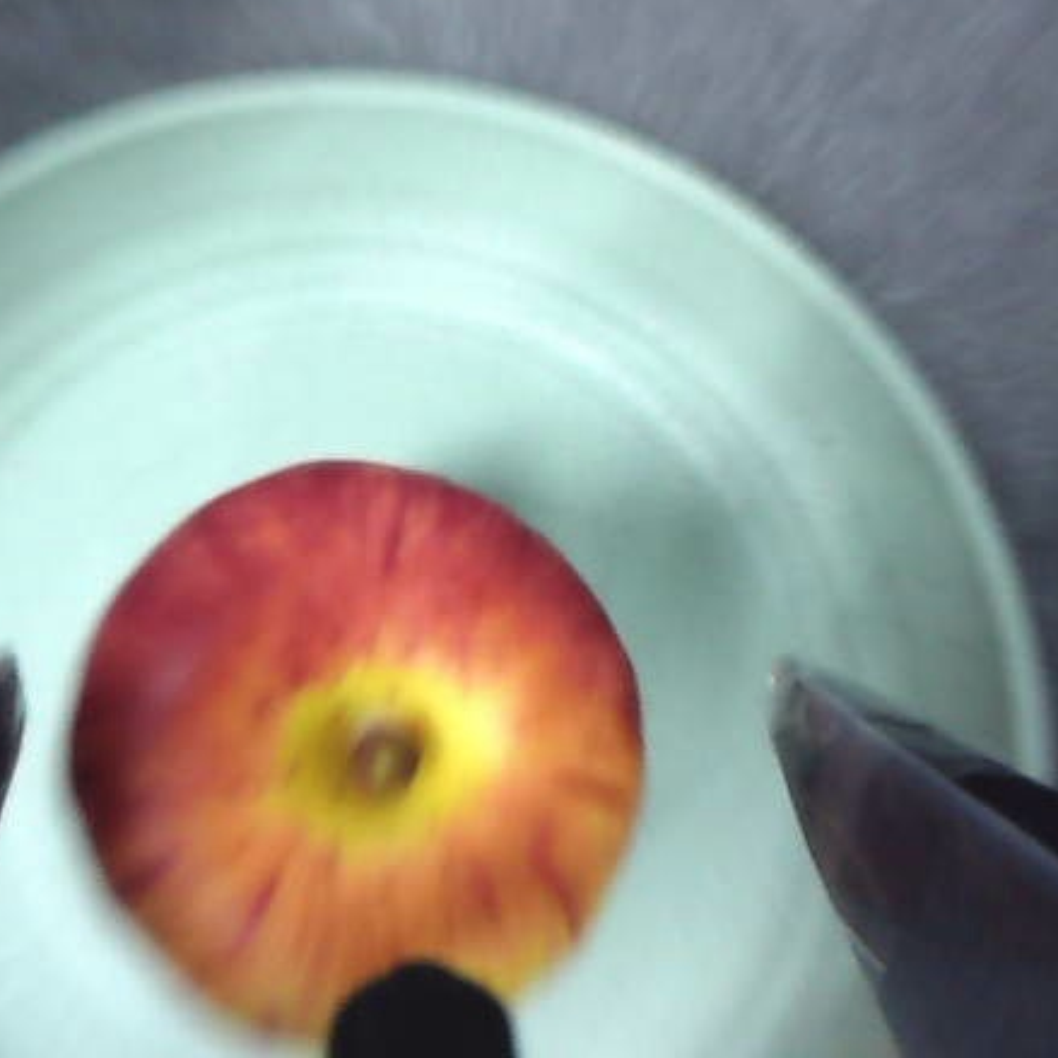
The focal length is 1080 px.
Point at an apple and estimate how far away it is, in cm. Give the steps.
Pixel: (355, 750)
Edge pixels: (78, 797), (635, 684)
Apparent span = √((635 - 78)² + (797 - 684)²) = 568 px
Actual span ≈ 5.9 cm
Depth = focal length · actual span / apparent span = 1080 · 5.9 / 568 = 11.2 cm
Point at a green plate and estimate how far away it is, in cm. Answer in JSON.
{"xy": [206, 287], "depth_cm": 18.4}
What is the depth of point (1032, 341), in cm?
17.9
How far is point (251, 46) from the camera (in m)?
0.197
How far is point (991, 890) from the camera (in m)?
0.095
